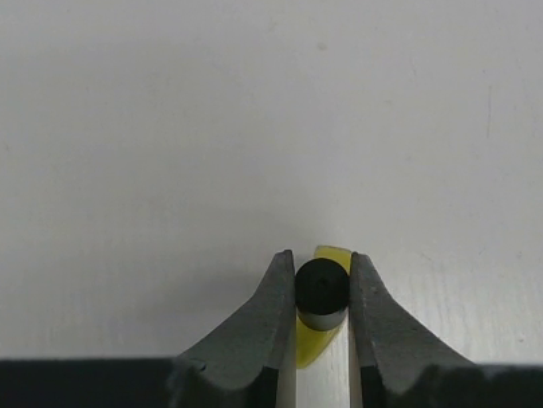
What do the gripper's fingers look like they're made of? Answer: Dark grey plastic or rubber, by the look of it
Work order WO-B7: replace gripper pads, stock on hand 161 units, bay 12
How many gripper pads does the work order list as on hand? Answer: The work order lists 161 units on hand.
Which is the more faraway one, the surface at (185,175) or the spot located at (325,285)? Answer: The surface at (185,175).
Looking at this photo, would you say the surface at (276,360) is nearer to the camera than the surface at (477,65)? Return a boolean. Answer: True
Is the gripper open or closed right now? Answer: Mostly closed, with a narrow gap
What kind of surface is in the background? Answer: It's a plain, pale grey-white surface with a few faint scuffs.
